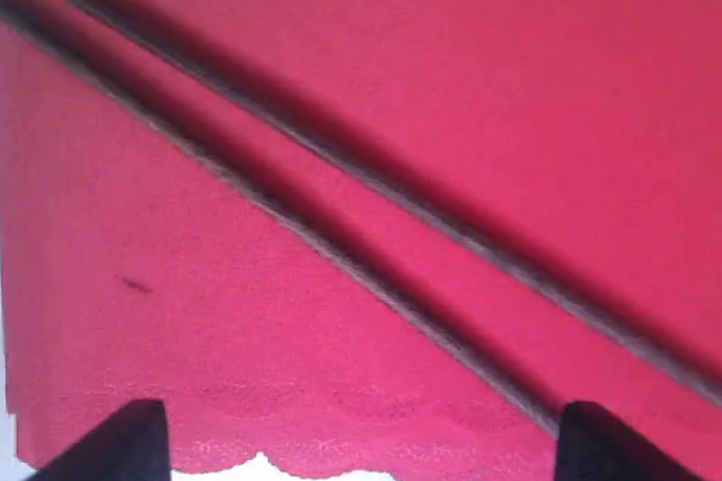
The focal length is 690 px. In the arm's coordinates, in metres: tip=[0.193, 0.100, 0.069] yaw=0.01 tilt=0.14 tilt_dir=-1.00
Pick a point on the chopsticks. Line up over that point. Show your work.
Chopsticks: pixel (337, 159)
Going straight down, the gripper lands at: (342, 252)
Error right in the image: about -0.002 m
Error up in the image: about 0.027 m
Image right, in the arm's axes = (cos(yaw), sin(yaw)) = (cos(0.01), sin(0.01)) = (1.000, 0.010)
Image up, in the arm's axes = (-sin(yaw), cos(yaw)) = (-0.010, 1.000)
Move = error right * image right + error up * image up = -0.002 * (1.000, 0.010) + 0.027 * (-0.010, 1.000) = (-0.002, 0.027) m
Goal = tip + move = (0.193, 0.100) + (-0.002, 0.027) = (0.191, 0.127) m
Distance to move = sqrt((-0.002)^2 + 0.027^2) = 0.027 m
Already lined up (within 0.02 m)? 0.027 >= 0.02, so no
